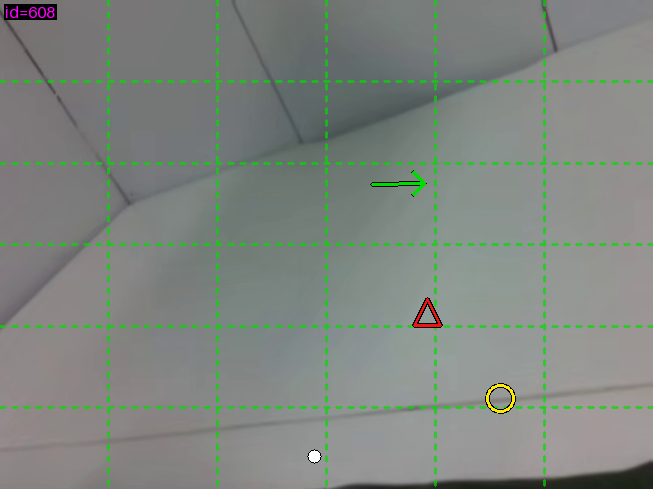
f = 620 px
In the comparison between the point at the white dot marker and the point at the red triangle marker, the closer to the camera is the point at the white dot marker.
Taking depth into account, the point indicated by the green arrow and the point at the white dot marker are 354 millimetres apart.
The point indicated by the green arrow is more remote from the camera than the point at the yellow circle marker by 296 millimetres.
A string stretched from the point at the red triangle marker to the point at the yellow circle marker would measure 114 millimetres.
